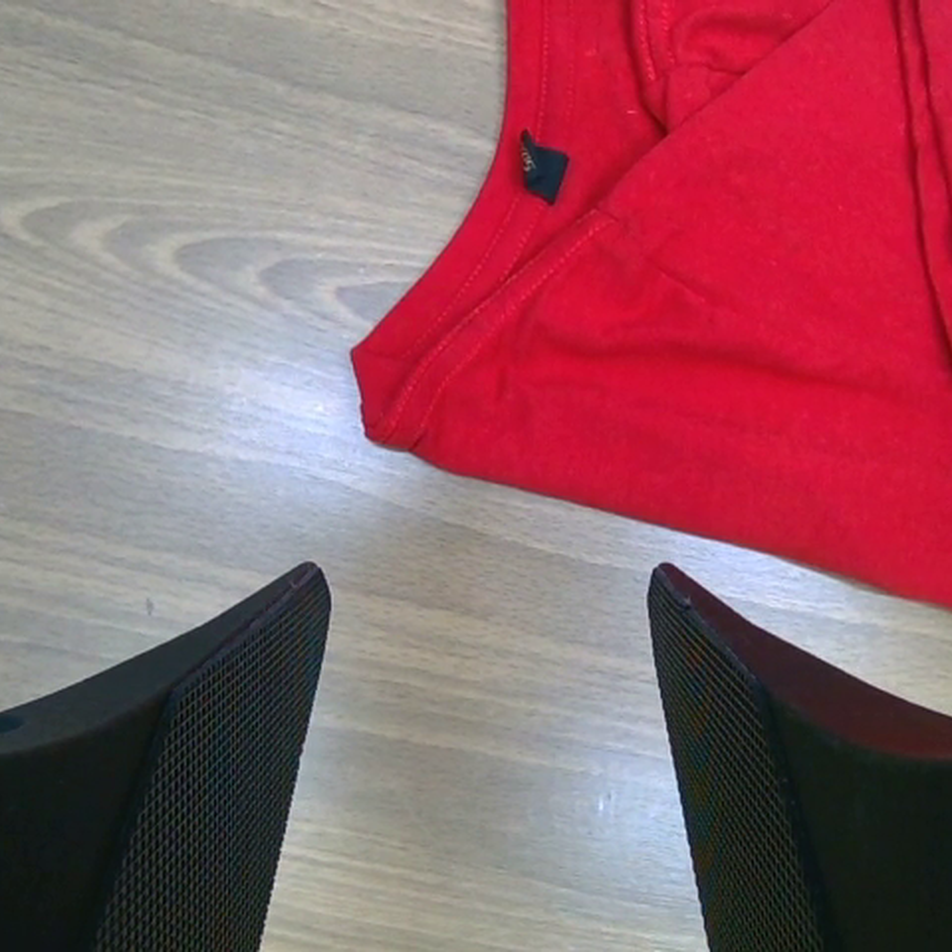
For the shortest reach from an image edge to the red cloth at (818, 318), should the arm enter from the left or right edge?
Right
Starting from the centre of the picture, which direction leads toward the red cloth at (818, 318), right or left?
Right
